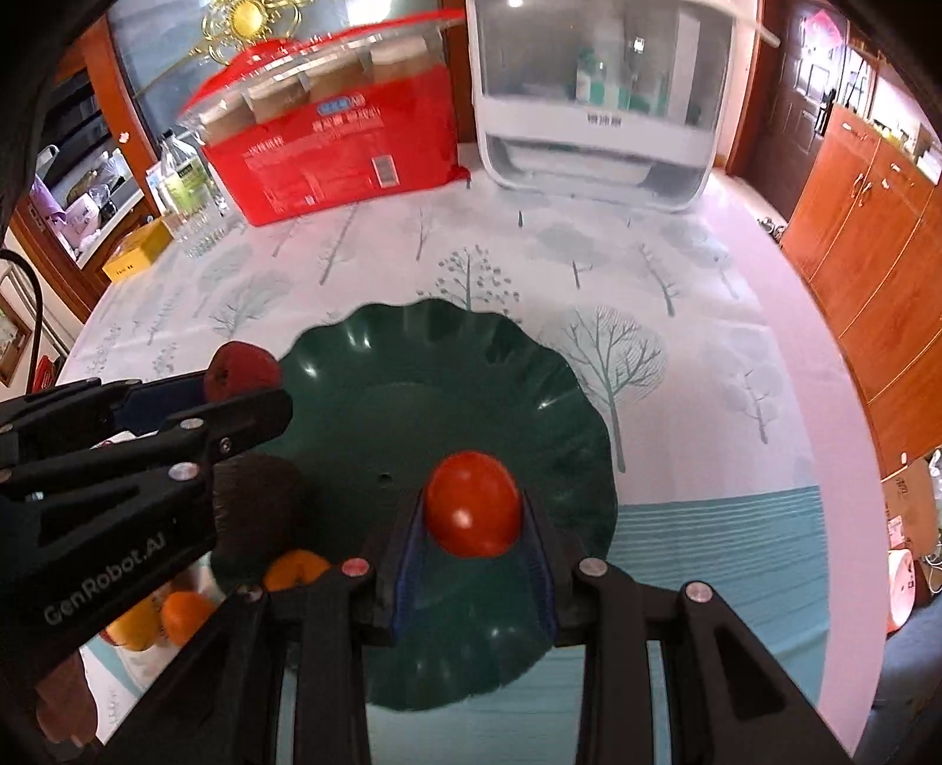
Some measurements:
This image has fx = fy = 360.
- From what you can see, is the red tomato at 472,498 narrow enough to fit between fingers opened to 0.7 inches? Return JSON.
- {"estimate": false}
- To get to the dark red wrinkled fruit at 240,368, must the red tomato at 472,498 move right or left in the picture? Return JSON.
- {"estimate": "left"}
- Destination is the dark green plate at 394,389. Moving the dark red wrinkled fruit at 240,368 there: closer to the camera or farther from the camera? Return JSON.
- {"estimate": "farther"}
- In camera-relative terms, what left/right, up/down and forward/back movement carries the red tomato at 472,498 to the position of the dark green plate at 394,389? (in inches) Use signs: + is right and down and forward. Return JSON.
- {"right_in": -1.9, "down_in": -1.5, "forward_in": 4.6}
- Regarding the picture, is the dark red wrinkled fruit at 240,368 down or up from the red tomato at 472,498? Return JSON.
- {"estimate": "up"}
